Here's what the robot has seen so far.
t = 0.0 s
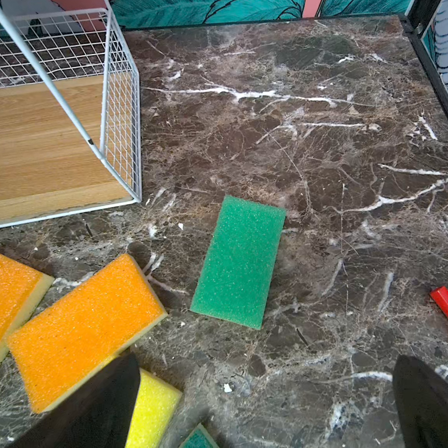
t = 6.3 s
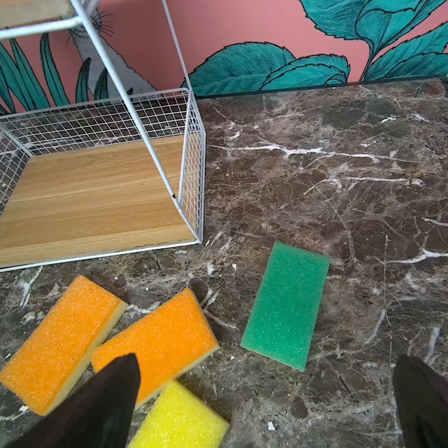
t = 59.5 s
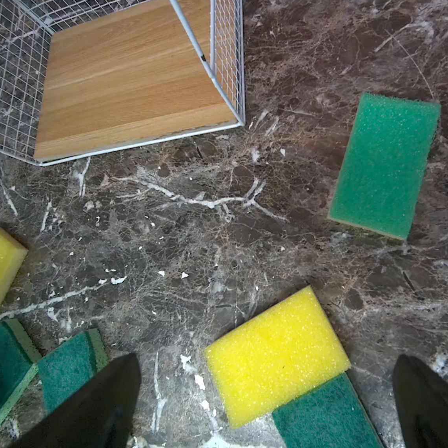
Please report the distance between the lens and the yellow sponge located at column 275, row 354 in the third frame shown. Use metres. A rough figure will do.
0.23 meters.
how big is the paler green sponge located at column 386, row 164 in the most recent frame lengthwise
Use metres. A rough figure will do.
0.12 meters.
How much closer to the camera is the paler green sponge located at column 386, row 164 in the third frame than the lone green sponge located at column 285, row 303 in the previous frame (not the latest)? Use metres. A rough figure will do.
0.05 meters.
